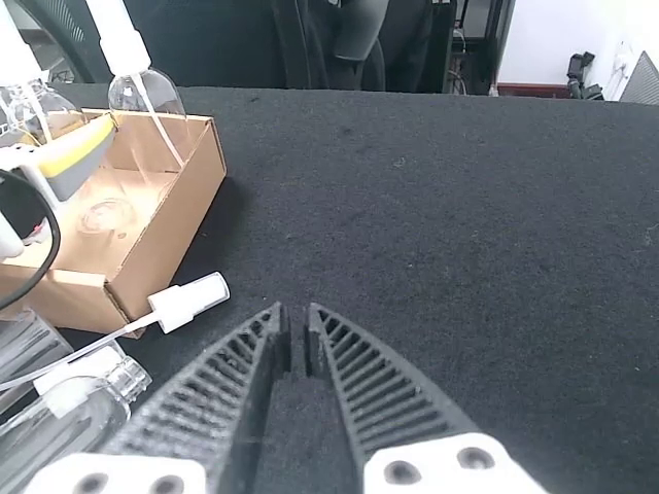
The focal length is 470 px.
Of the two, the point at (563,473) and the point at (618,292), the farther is the point at (618,292).
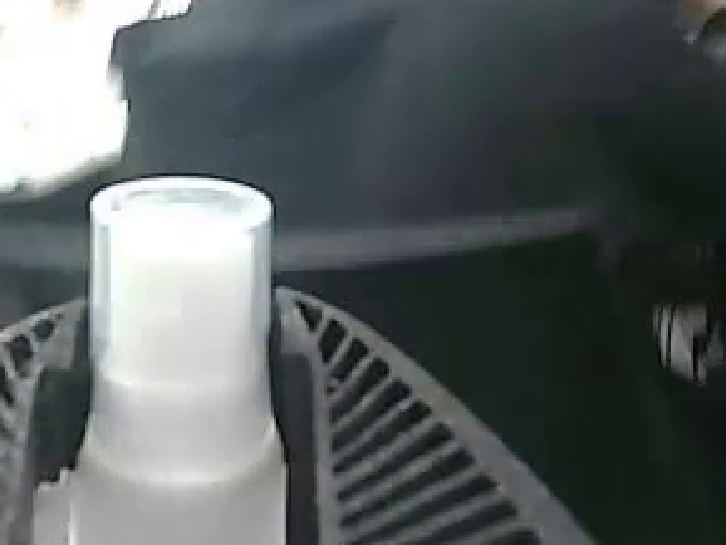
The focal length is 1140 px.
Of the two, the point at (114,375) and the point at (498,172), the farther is the point at (498,172).
